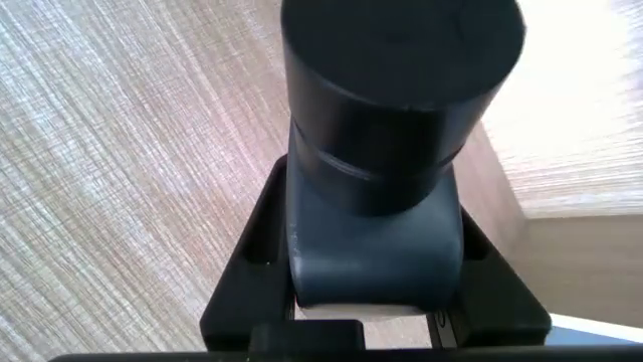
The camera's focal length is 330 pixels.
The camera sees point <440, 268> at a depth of 7.0 cm.
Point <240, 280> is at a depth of 7.8 cm.
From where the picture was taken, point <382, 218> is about 7.1 cm away.
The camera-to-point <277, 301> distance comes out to 7.4 cm.
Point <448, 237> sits 7.0 cm from the camera.
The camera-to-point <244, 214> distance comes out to 19.4 cm.
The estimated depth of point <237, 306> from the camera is 7.2 cm.
